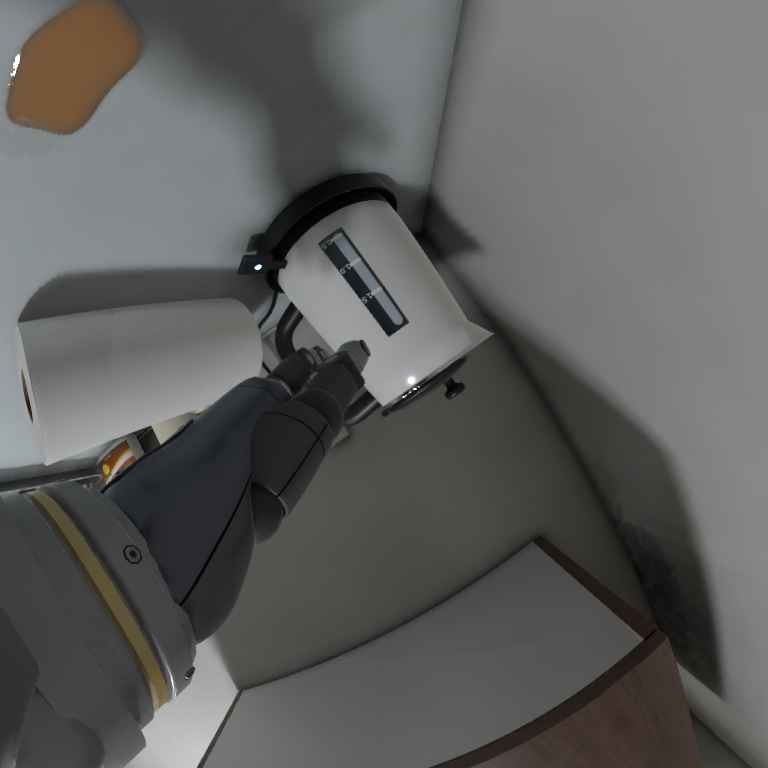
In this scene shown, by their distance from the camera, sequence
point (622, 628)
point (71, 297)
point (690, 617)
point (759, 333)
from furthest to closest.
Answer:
1. point (690, 617)
2. point (622, 628)
3. point (71, 297)
4. point (759, 333)

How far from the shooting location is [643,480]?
358mm

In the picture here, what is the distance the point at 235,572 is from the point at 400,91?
33.8cm

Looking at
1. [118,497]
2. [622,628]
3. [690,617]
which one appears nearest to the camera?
[118,497]

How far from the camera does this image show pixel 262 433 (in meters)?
0.101

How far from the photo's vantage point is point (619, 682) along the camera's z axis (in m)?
0.180

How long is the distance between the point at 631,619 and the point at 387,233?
46.7cm

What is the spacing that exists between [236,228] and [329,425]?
25.1 cm

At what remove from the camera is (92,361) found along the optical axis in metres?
0.183

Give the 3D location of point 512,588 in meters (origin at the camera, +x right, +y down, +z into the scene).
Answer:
(0.190, 0.302, 0.429)

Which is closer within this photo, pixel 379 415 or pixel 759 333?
pixel 759 333

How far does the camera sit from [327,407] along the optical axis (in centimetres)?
12.3

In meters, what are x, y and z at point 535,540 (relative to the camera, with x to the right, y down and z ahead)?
(0.254, 0.263, 0.506)

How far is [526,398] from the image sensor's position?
53.0 cm

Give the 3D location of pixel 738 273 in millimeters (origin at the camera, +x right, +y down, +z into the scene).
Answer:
(217, -68, 125)

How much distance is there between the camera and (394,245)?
12.29 inches

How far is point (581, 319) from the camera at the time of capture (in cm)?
32.2

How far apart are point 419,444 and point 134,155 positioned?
495 mm

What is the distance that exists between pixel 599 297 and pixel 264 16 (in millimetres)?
339

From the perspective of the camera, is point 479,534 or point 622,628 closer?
point 622,628

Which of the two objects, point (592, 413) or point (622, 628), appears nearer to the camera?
point (622, 628)

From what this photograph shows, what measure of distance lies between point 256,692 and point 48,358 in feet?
2.306

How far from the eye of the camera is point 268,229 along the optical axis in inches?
12.03
